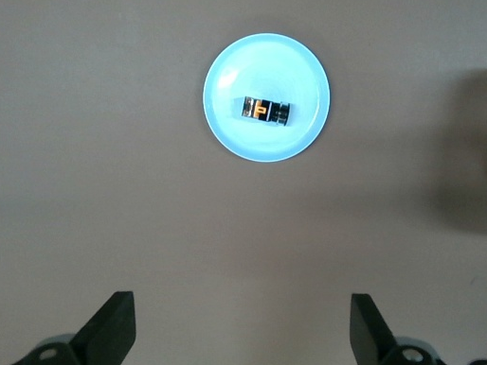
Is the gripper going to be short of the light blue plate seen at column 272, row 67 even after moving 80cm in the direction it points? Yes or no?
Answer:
No
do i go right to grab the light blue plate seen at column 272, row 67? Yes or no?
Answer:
Yes
